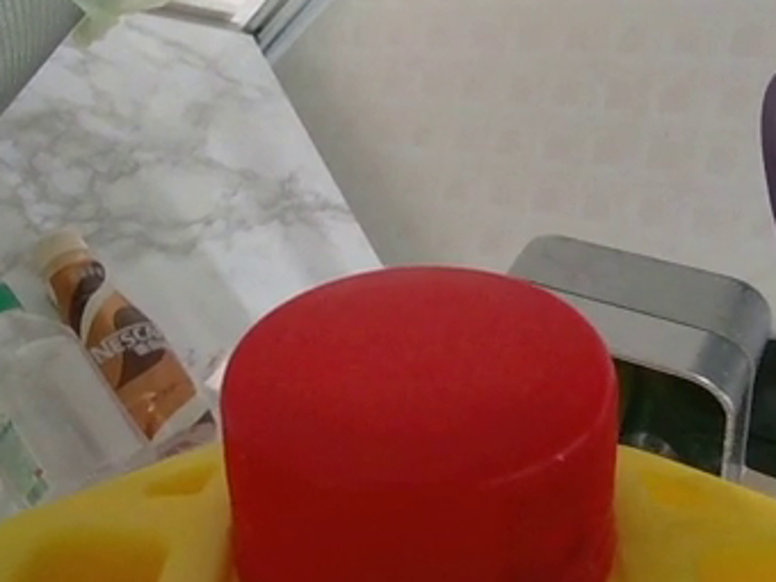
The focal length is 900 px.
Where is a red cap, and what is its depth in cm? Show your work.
Position in the image: (418, 416)
Endpoints: (229, 477), (612, 477)
Span in pixels = 612 − 229 = 383 px
True span ≈ 3.0 cm
Distance from the camera = focal length × true span / span in pixels = 900 × 3.0 / 383 = 7.0 cm
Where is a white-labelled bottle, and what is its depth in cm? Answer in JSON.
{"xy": [39, 409], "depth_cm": 45.6}
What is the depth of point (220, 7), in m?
0.941
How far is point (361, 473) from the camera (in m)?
0.062
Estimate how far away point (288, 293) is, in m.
0.734
